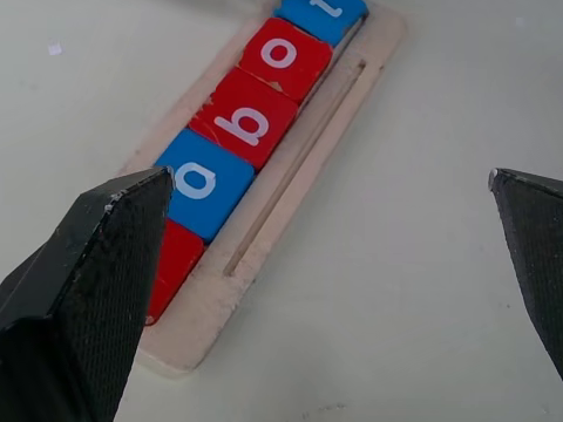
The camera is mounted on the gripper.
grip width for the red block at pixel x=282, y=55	3.2 cm
